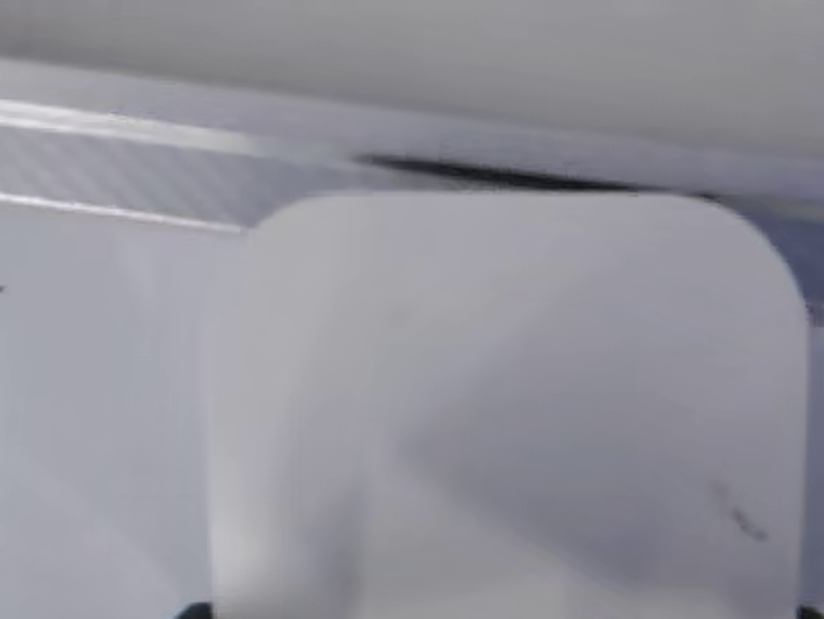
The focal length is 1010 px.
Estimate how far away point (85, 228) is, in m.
0.113
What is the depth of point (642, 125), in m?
0.108
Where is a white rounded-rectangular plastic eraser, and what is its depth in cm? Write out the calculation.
Position in the image: (508, 419)
Endpoints: (214, 592), (796, 592)
Size in the image = 796 - 214 = 582 px
Physical size: about 5.9 cm
Depth = focal length * physical size / size in the image = 1010 * 5.9 / 582 = 10.2 cm
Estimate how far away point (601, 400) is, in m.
0.099
